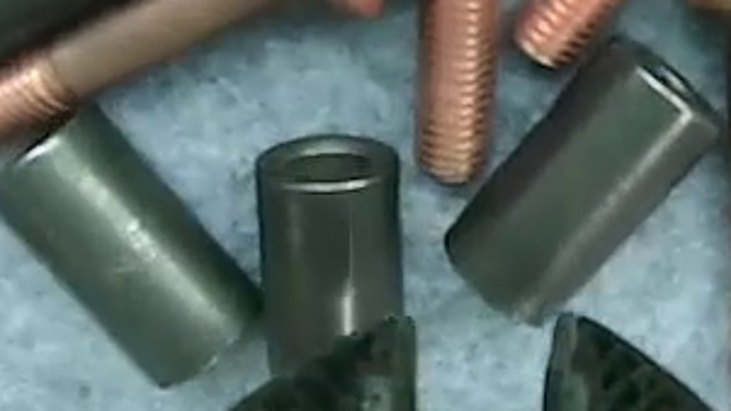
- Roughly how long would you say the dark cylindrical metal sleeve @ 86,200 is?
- 3.4 cm
